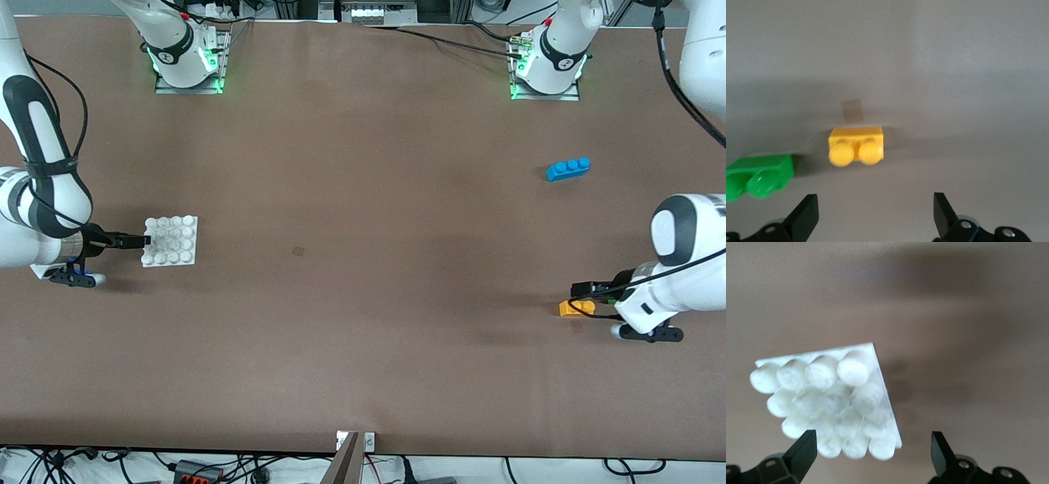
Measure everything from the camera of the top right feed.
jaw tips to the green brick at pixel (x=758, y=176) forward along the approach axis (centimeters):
5.5
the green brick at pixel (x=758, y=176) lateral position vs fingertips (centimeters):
left 13.8
